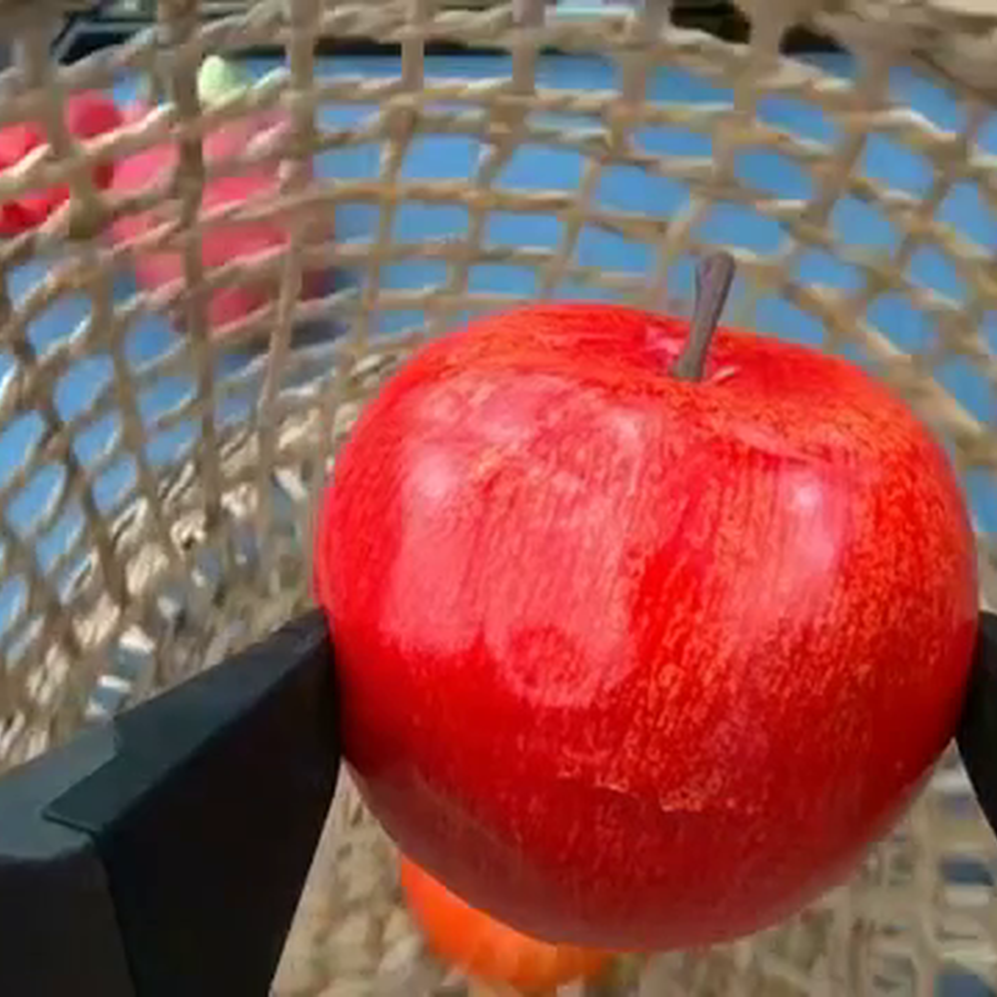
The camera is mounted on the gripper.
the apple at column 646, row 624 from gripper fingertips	27 millimeters.
